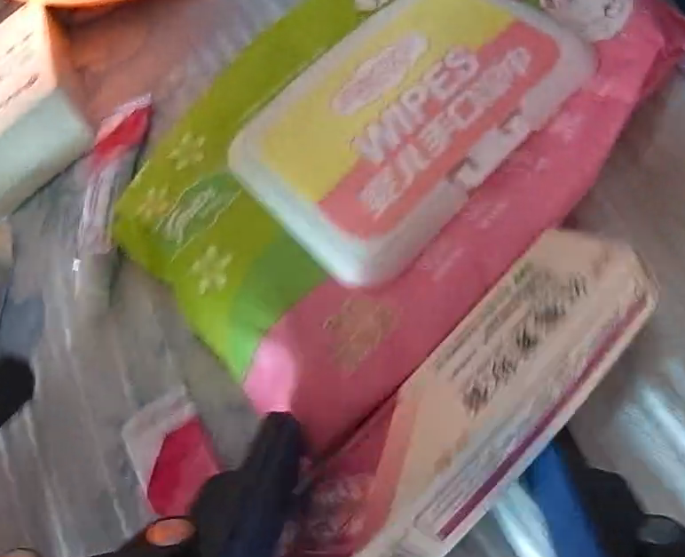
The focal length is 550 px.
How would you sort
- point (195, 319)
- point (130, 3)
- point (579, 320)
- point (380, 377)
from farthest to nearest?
point (130, 3) > point (195, 319) > point (380, 377) > point (579, 320)

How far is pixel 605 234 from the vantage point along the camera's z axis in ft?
0.43

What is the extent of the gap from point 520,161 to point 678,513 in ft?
0.31

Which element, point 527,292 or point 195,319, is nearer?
point 527,292

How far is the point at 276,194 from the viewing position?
0.14 metres

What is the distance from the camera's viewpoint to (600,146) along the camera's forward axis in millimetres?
125

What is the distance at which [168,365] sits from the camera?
0.500 ft

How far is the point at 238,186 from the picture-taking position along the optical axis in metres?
0.15

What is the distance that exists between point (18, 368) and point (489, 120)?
0.15 m

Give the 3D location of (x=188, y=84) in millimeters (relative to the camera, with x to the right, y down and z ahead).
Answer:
(-64, -77, 206)

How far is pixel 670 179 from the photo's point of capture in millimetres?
132

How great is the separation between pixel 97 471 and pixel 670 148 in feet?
0.63

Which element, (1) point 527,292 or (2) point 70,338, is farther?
(2) point 70,338

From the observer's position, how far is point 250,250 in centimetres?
13.9

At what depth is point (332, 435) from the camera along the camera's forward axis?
0.390ft

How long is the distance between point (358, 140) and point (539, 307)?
0.06 m

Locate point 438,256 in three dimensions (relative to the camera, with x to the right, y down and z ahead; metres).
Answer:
(0.022, -0.005, 0.126)

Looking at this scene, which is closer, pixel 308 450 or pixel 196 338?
pixel 308 450

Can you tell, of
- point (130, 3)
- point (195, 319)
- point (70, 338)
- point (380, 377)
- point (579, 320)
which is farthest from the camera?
point (130, 3)

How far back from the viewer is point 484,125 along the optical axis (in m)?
0.13

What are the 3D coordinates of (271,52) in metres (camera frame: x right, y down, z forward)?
(-0.024, -0.070, 0.161)

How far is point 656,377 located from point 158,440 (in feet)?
0.43

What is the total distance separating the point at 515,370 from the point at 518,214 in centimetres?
4.1
